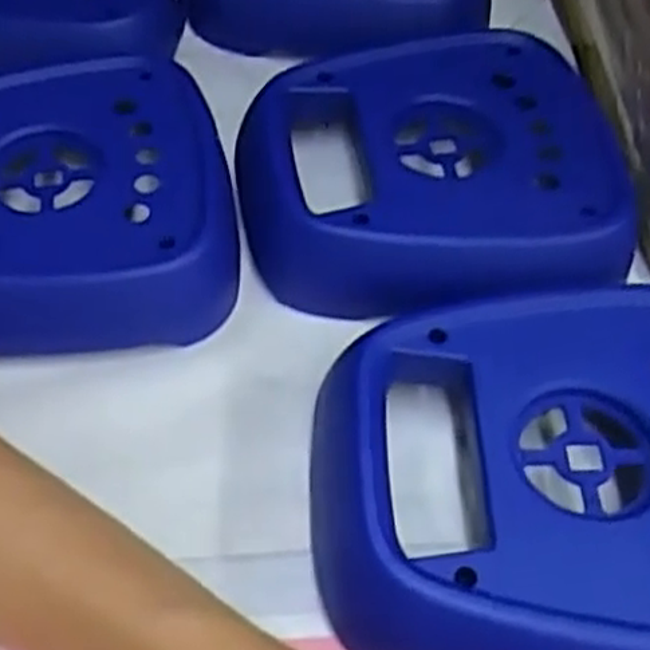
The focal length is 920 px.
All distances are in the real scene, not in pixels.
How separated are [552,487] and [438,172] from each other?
0.163 meters

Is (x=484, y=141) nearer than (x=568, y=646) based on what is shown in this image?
No

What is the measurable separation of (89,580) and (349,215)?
0.624 feet

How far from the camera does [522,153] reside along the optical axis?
438 millimetres

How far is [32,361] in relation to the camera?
394 millimetres

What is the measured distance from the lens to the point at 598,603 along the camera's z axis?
299 millimetres

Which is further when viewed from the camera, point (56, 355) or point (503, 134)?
point (503, 134)

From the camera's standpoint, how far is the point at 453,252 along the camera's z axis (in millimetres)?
391

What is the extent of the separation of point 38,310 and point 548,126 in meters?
0.253

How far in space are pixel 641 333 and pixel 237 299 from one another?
0.564 ft

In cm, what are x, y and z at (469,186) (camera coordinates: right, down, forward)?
(6.6, -6.3, 42.1)

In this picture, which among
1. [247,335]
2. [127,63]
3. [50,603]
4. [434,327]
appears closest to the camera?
[50,603]

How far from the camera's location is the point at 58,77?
0.454 meters

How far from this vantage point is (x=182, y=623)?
0.911ft

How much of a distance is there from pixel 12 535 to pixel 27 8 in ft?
1.023

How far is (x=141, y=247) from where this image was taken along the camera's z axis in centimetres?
38.5

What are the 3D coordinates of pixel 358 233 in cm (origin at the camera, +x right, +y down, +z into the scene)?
(1.4, -3.9, 39.5)

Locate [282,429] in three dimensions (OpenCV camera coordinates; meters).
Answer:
(-0.018, 0.043, 0.382)

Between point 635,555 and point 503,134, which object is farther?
point 503,134

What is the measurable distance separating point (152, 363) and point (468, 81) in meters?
0.214

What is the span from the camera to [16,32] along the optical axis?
1.576ft

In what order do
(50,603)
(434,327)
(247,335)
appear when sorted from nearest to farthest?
(50,603) < (434,327) < (247,335)

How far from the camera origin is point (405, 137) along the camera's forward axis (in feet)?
1.474
